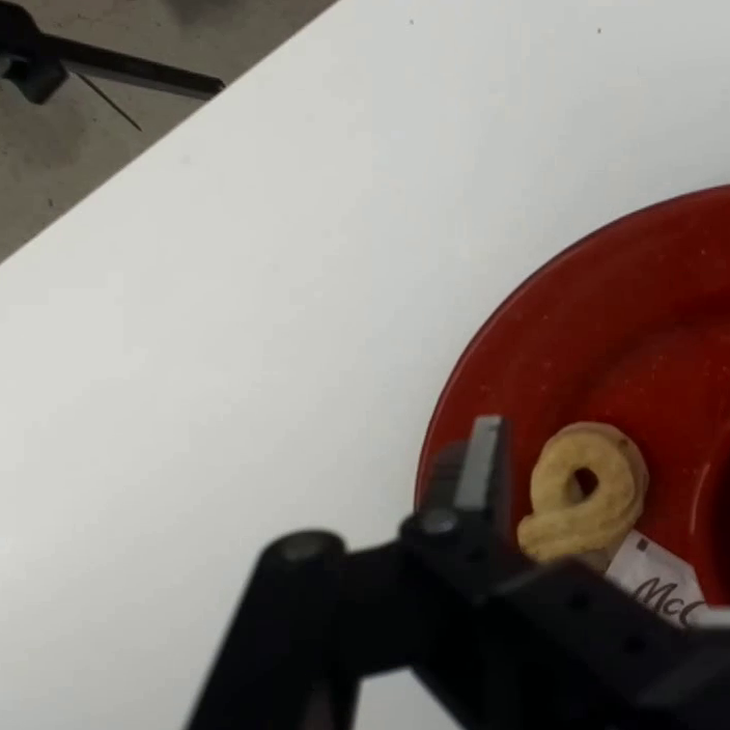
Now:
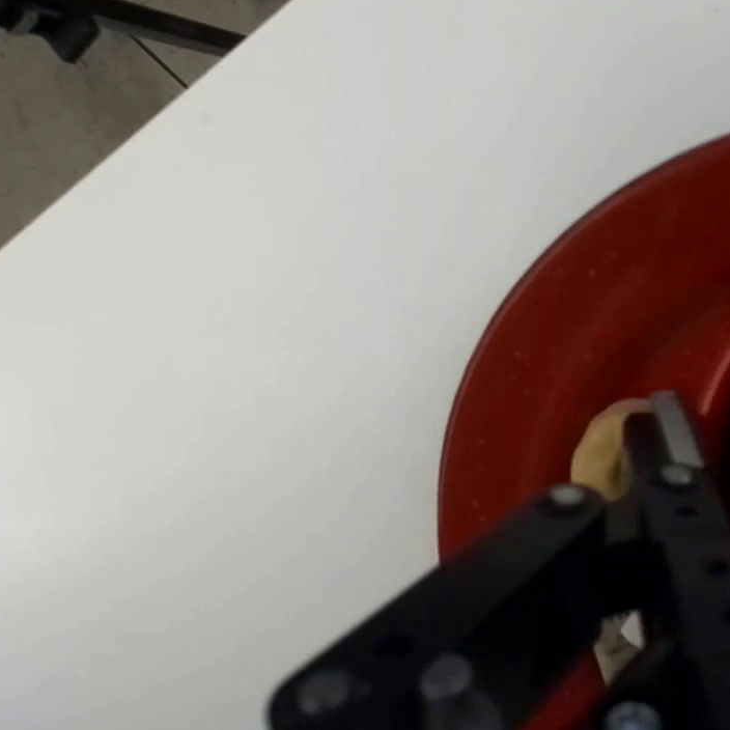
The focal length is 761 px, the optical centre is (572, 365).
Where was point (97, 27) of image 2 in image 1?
[65, 71]
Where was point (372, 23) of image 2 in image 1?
[348, 73]
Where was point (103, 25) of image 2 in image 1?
[69, 69]
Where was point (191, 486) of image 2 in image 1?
[180, 501]
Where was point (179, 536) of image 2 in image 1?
[169, 549]
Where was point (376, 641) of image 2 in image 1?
on the gripper
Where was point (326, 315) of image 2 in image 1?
[310, 335]
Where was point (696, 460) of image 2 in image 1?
on the gripper
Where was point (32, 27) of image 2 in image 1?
[5, 72]
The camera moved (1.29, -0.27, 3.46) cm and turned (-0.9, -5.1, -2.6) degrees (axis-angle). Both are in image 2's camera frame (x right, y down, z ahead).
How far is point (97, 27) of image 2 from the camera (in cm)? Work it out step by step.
Match in image 1: (65, 71)
Lens distortion: small
Corrected for the turn = (65, 71) rotated by (0.9, 5.1, 2.6) degrees = (168, 53)
Disparity in x = 168 − 97 = 71 px
Pixels from centre = 168 − 572 = -404 px
Depth = (focal length × move right − pixels from centre × move ahead) ÷ disparity = (761 × 1.29 − (-404) × 3.46) ÷ 71 = (981.69 − (-1397.84)) ÷ 71 = 2379.53 ÷ 71 = 33.5 cm
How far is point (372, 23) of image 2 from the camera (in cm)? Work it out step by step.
Match in image 1: (348, 73)
Lens distortion: small
Corrected for the turn = (348, 73) rotated by (0.9, 5.1, 2.6) degrees = (432, 57)
Disparity in x = 432 − 372 = 60 px
Pixels from centre = 432 − 572 = -140 px
Depth = (focal length × move right − pixels from centre × move ahead) ÷ disparity = (761 × 1.29 − (-140) × 3.46) ÷ 60 = (981.69 − (-484.4)) ÷ 60 = 1466.09 ÷ 60 = 24.4 cm
